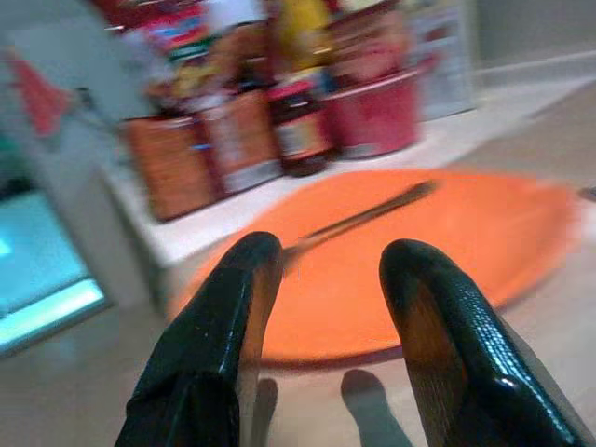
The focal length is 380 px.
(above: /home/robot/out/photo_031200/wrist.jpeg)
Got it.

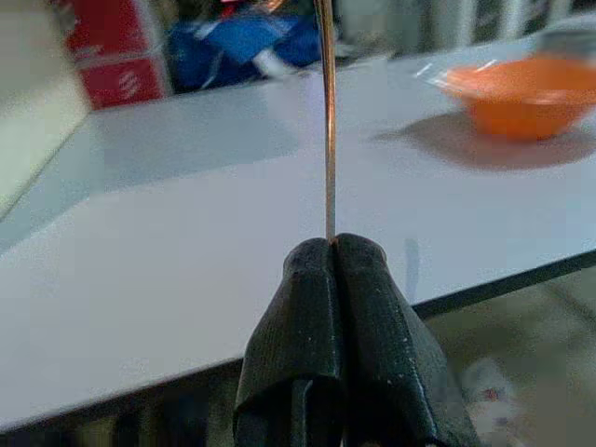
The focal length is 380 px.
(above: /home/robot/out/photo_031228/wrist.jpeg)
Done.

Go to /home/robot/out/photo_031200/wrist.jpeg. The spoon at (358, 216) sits twenty-eight centimetres from the camera.
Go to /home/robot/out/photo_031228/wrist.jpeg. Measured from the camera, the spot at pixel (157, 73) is seventy-six centimetres away.
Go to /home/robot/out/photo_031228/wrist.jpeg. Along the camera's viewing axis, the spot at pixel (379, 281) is seven centimetres out.
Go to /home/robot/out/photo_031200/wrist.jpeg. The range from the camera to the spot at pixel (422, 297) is eight centimetres.
